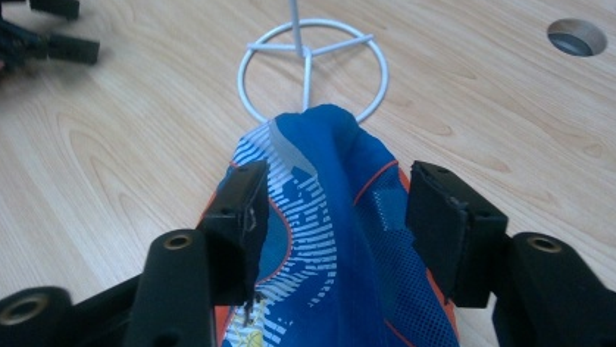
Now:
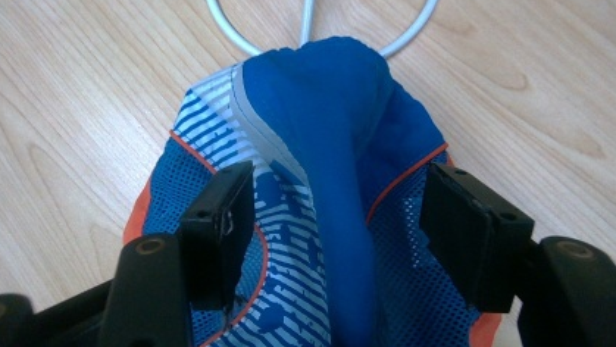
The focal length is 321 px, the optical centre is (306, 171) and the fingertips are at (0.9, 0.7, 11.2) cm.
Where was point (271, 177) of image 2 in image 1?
[292, 182]
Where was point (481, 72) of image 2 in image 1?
[420, 127]
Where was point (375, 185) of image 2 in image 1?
[358, 184]
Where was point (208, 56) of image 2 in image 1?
[241, 130]
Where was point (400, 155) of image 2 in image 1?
[369, 167]
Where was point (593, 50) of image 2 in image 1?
[488, 109]
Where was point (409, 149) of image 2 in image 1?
[374, 163]
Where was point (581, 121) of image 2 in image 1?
[490, 150]
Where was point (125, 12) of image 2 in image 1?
[188, 109]
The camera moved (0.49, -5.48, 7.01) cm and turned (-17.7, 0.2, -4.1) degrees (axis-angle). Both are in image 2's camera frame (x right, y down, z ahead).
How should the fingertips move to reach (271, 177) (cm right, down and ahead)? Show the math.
In image 1: (292, 182)
Lens distortion: small
With the camera's turn undone = (292, 182) rotated by (17.7, -0.2, 4.1) degrees = (293, 79)
Parallax in y = 79 − 177 = -98 px
Pixels from centre = 79 − 171 = -92 px
Depth = (focal length × move down − pixels from centre × move ahead) / parallax = (321 × (-5.48) − (-92) × 7.01) / (-98) = (-1759.08 − (-644.92)) / (-98) = -1114.16 / (-98) = 11.4 cm
Right of the camera = (x − centre x) × depth / focal length = (271 − 306) × 11.4 / 321 = -1.2 cm
Down from the camera = (y − centre y) × depth / focal length = (177 − 171) × 11.4 / 321 = 0.2 cm
Offset = (right, down, depth) − fingertips = (-1.2, 0.2, 11.4) − (0.9, 0.7, 11.2) = (-2.1, -0.5, 0.2) cm
Between the fingers? maybe
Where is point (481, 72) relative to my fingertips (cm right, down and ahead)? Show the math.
In image 1: (420, 127)
Lens distortion: small
With the camera's turn undone = (420, 127) rotated by (17.7, -0.2, 4.1) degrees = (436, 28)
Parallax in x = 436 − 481 = -45 px
Pixels from centre = 436 − 306 = 130 px
Depth = (focal length × move right − pixels from centre × move ahead) / parallax = (321 × 0.49 − 130 × 7.01) / (-45) = (157.29 − 911.3) / (-45) = -754.01 / (-45) = 16.8 cm
Right of the camera = (x − centre x) × depth / focal length = (481 − 306) × 16.8 / 321 = 9.2 cm
Down from the camera = (y − centre y) × depth / focal length = (72 − 171) × 16.8 / 321 = -5.2 cm
Offset = (right, down, depth) − fingertips = (9.2, -5.2, 16.8) − (0.9, 0.7, 11.2) = (8.3, -5.9, 5.6) cm
Between the fingers? no
